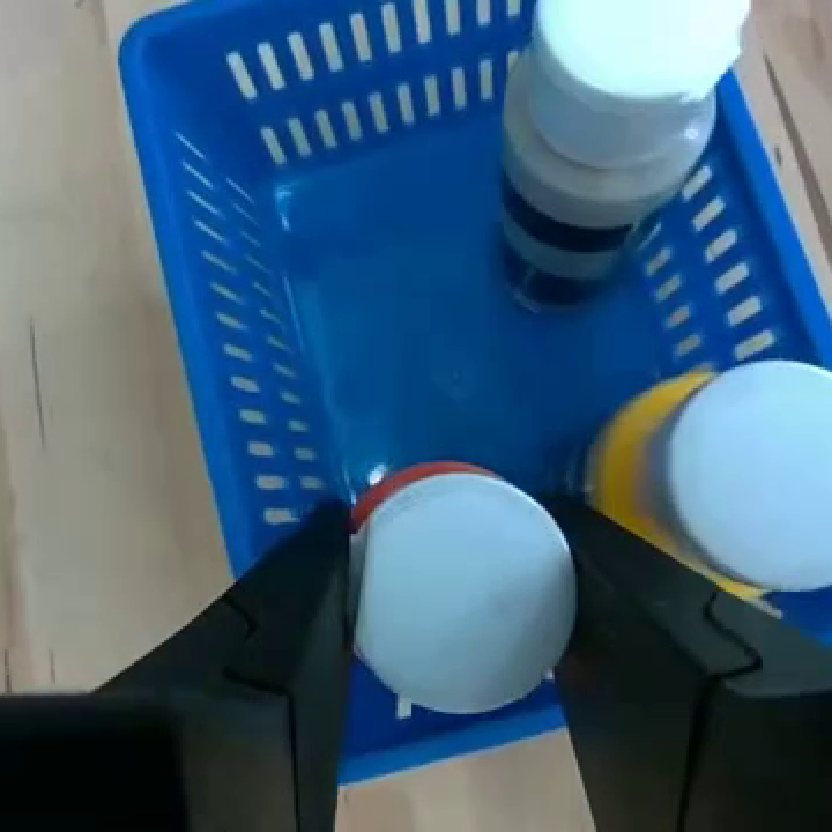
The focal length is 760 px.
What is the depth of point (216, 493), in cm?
13.7
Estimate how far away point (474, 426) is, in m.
0.190
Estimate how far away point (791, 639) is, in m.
0.067
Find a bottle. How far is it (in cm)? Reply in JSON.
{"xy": [620, 68], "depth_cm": 9.4}
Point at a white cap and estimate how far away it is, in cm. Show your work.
Pixel: (468, 608)
Endpoints: (455, 713), (480, 474)
Span in the image = √((480 − 455)² + (713 − 474)²) = 240 px
Physical span ≈ 2.7 cm
Depth = focal length × physical span ÷ span in the image = 760 × 2.7 ÷ 240 = 8.6 cm
